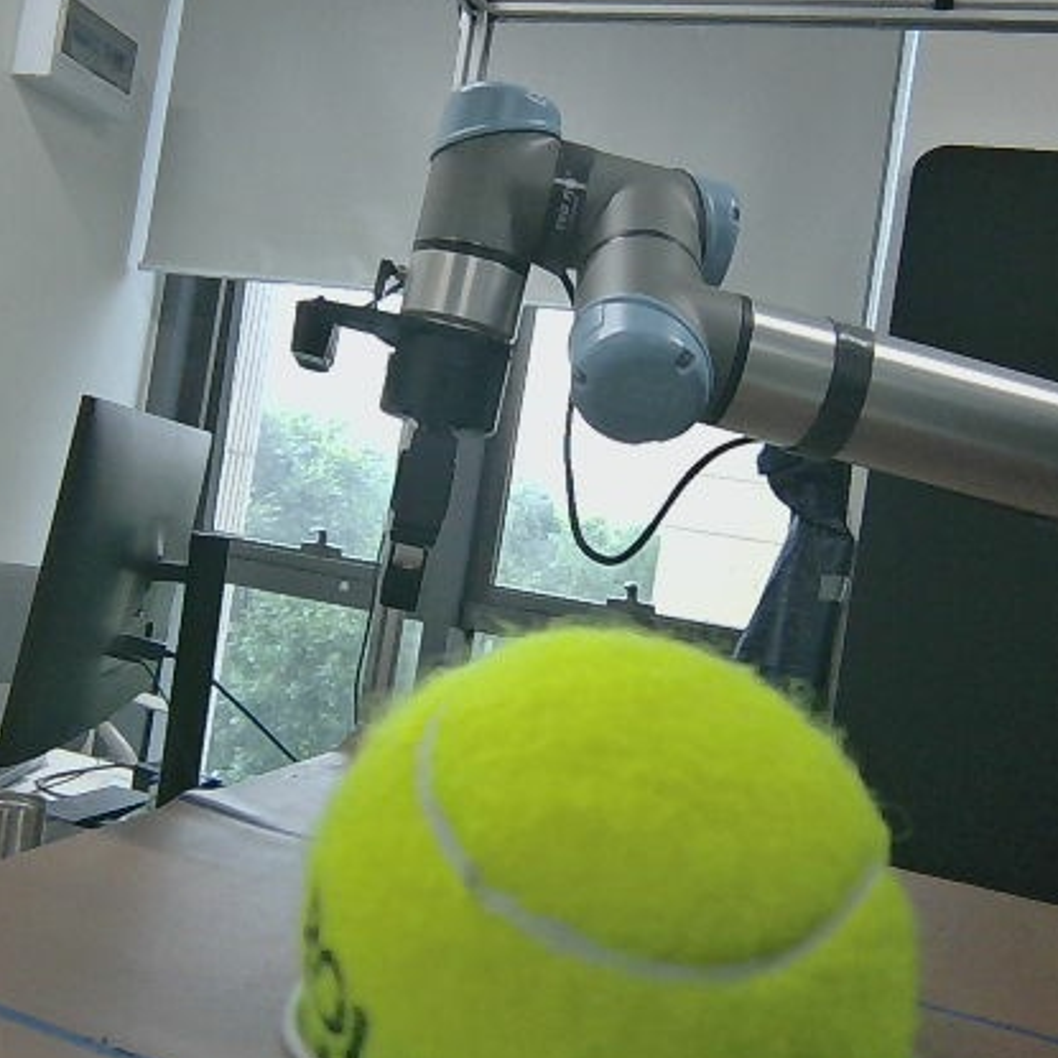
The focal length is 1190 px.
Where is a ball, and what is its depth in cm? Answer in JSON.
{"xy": [597, 873], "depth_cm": 12.9}
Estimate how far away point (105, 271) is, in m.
2.837
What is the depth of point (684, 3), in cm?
136.4
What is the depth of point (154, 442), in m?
1.196
